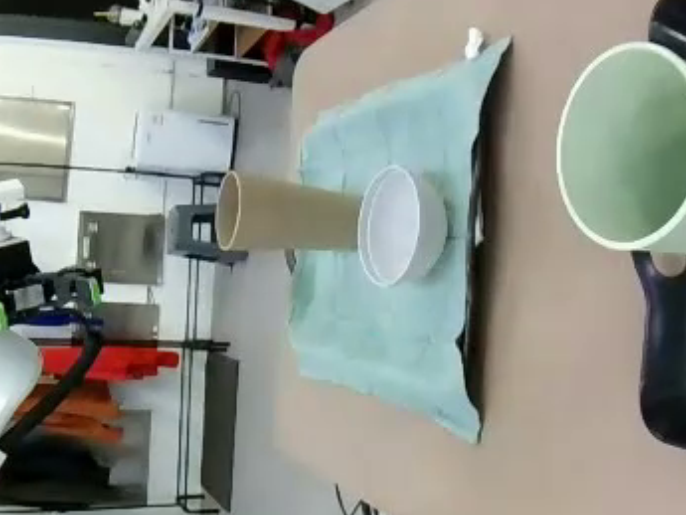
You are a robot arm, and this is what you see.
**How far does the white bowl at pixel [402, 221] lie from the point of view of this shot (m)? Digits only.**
0.699

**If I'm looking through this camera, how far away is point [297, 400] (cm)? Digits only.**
98.8

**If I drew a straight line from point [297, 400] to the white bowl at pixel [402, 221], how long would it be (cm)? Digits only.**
39.1

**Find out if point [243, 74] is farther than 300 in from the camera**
No.

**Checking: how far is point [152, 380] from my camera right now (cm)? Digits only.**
405.6

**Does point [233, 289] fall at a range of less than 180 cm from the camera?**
No.

